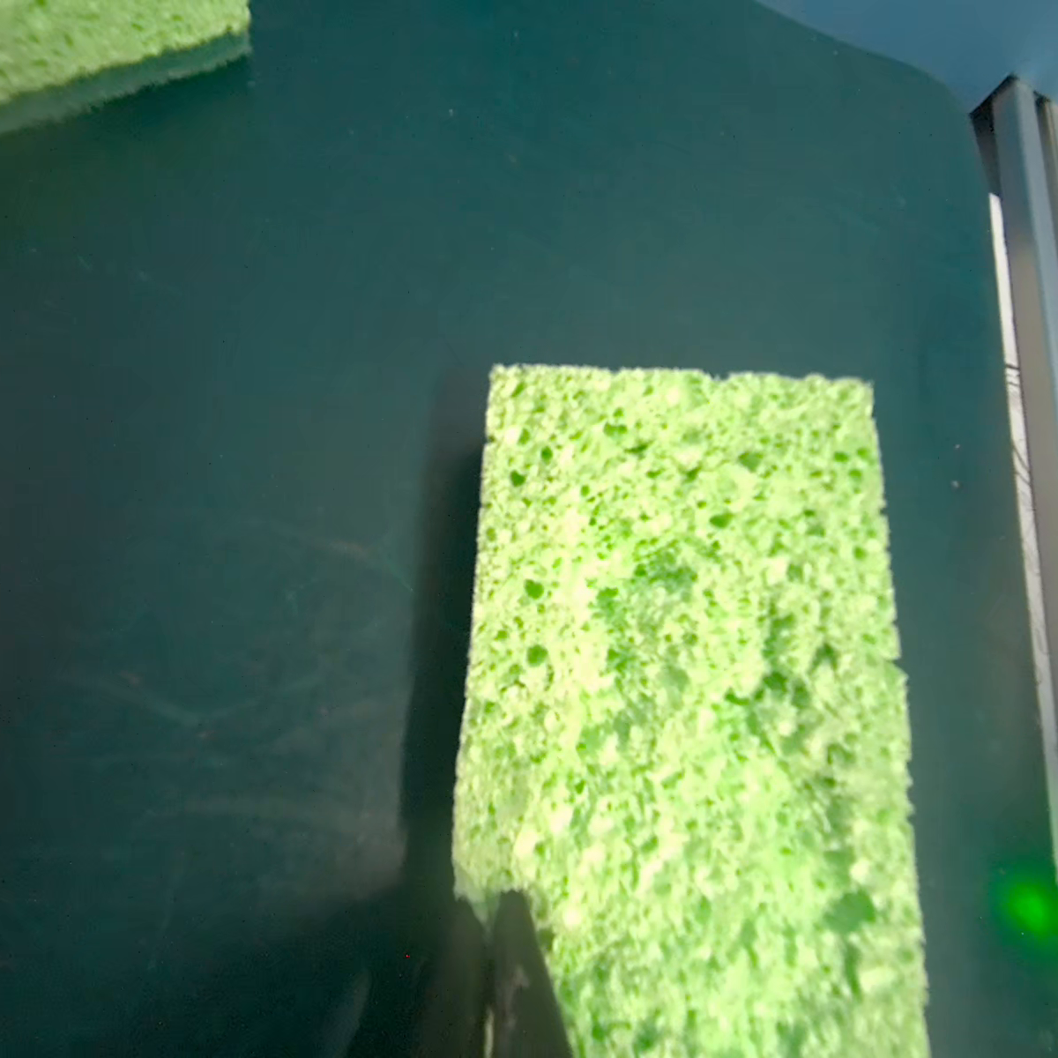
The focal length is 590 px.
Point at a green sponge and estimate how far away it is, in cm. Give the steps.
Pixel: (682, 659)
Edges: (464, 711), (907, 711)
Span in pixels = 907 - 464 = 443 px
Physical span ~ 7.2 cm
Depth = focal length * physical span / span in pixels = 590 * 7.2 / 443 = 9.6 cm
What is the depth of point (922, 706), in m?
0.142
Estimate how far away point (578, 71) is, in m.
0.172
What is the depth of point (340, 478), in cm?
11.7
